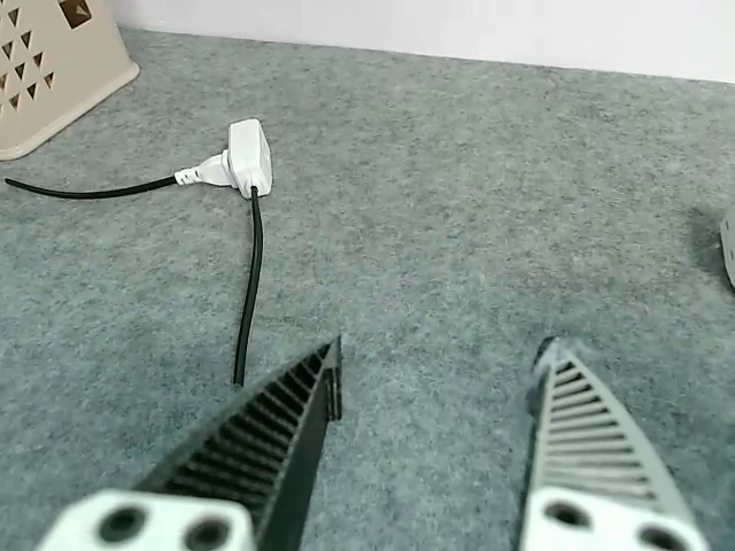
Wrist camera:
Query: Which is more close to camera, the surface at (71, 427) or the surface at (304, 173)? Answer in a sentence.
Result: Of the surface at (71, 427) and the surface at (304, 173), the shallower in depth is the surface at (71, 427).
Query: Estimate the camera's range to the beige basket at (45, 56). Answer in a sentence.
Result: The distance from the camera to the beige basket at (45, 56) is 35.7 centimetres.
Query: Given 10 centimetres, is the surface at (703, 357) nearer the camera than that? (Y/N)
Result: N
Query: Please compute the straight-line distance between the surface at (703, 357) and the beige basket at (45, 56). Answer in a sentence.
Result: Measured point to point, the surface at (703, 357) and the beige basket at (45, 56) are 43.7 centimetres apart.
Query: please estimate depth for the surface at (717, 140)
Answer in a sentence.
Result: Relative to the camera, the surface at (717, 140) sits at a depth of 34.1 centimetres.
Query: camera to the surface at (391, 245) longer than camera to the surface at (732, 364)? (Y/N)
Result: Y
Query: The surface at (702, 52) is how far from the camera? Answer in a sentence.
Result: Seen from the camera, the surface at (702, 52) lies at a depth of 37.7 centimetres.
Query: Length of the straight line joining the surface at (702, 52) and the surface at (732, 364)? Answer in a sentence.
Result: The distance of the surface at (702, 52) from the surface at (732, 364) is about 26.1 centimetres.
